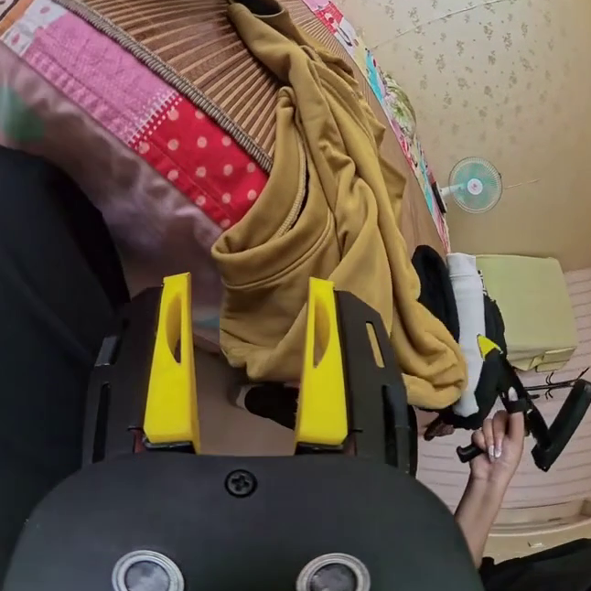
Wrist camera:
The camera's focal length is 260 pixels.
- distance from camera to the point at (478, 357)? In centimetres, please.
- 47.4 cm
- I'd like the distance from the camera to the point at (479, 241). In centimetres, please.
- 203.8 cm
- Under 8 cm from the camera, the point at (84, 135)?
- No
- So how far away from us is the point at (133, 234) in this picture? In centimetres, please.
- 19.5 cm
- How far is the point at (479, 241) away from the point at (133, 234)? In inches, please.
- 104.2 in
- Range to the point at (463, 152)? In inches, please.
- 56.7 in
